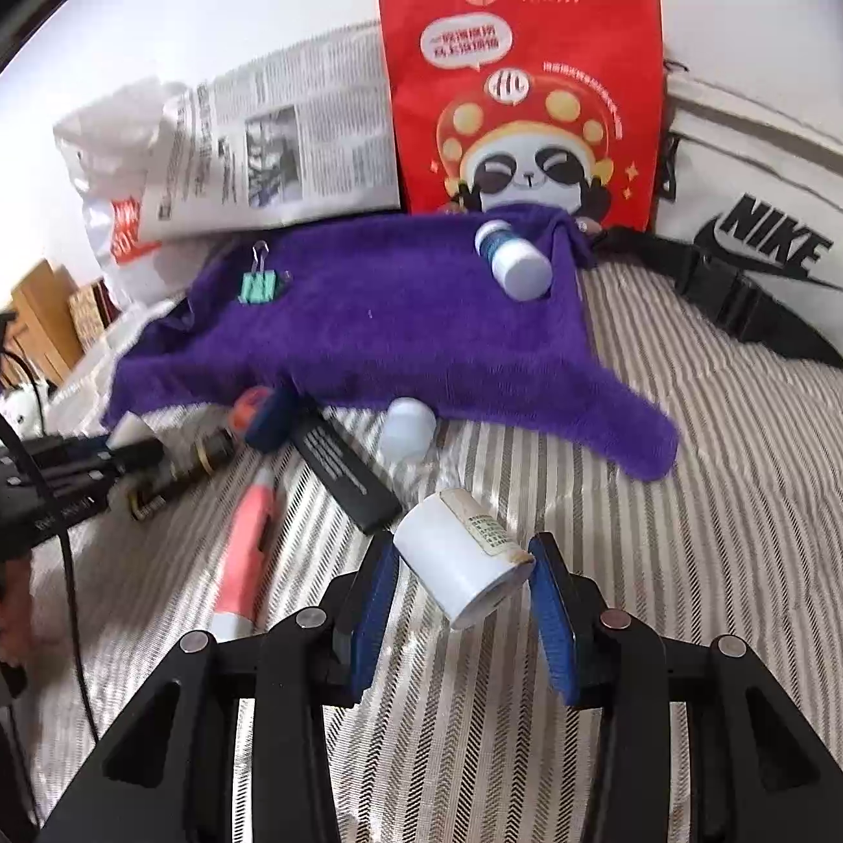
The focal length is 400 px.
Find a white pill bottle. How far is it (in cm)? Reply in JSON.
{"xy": [462, 560], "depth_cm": 9.6}
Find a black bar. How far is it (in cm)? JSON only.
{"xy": [343, 471], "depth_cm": 17.1}
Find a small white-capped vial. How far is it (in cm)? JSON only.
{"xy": [410, 428], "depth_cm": 17.0}
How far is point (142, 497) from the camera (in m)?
0.17
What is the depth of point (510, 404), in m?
0.18
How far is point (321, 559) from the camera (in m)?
0.15
